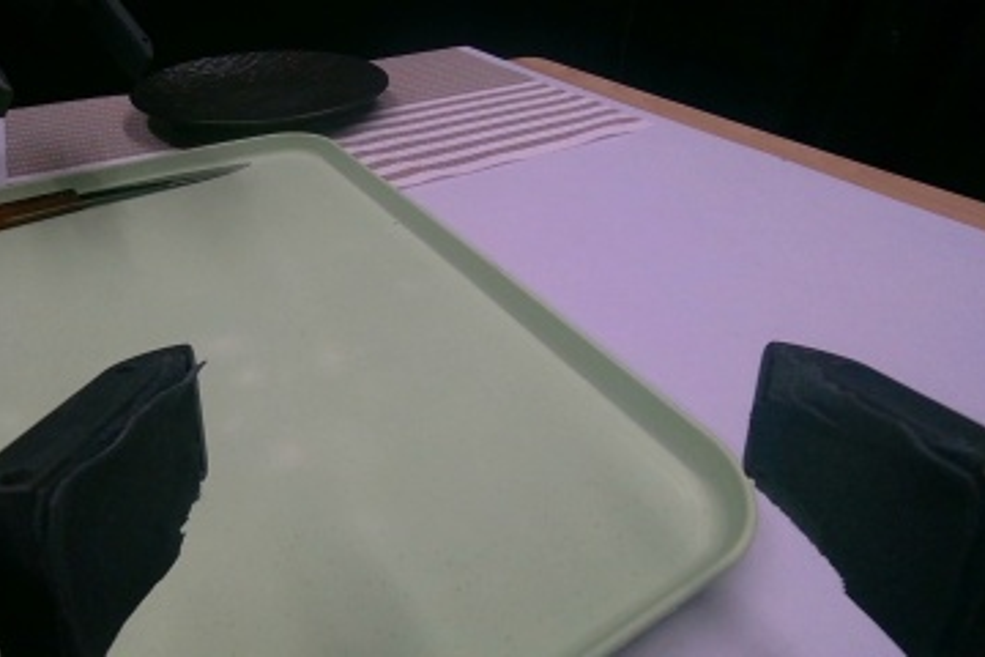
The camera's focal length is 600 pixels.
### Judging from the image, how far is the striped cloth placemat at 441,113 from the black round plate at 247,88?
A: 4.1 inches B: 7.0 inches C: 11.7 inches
B

